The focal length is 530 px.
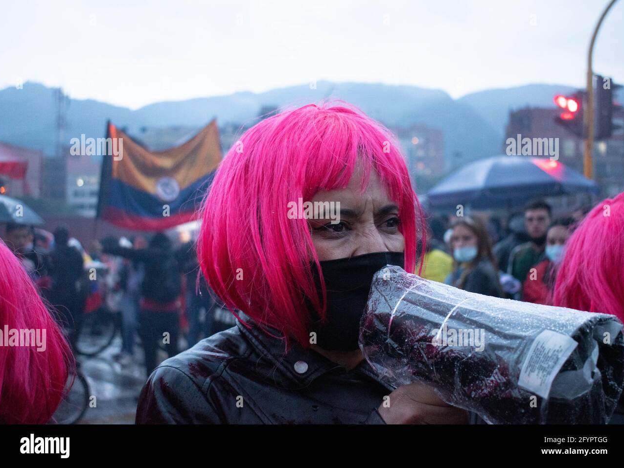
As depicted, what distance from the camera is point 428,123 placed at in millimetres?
7647

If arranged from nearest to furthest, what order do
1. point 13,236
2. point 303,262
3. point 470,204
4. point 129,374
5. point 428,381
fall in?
point 428,381, point 303,262, point 13,236, point 129,374, point 470,204

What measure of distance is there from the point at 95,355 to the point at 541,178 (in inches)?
229

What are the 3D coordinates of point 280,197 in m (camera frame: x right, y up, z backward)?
(-0.07, 0.09, -1.23)

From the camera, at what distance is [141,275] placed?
596 centimetres

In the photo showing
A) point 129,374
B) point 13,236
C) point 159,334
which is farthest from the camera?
point 129,374

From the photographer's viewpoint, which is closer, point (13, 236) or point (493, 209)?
point (13, 236)

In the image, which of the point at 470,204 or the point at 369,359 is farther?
the point at 470,204

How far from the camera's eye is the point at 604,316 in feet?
2.92

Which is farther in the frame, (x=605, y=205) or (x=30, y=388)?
(x=605, y=205)

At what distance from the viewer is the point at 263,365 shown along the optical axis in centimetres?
130

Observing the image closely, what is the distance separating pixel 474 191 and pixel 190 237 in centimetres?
375

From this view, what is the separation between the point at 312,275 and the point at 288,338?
168 millimetres

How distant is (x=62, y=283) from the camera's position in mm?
4808

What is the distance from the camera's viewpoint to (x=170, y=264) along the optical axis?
5087mm

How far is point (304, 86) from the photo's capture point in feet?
22.3

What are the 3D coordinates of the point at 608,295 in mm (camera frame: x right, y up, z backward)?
(855, -177, -1514)

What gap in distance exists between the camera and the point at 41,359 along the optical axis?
1335 millimetres

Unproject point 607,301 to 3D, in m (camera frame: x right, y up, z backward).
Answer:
(0.85, -0.19, -1.50)

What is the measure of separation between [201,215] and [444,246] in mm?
5928

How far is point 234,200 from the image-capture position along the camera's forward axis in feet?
4.21

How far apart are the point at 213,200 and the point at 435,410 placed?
730mm

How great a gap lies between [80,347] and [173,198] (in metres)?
2.38
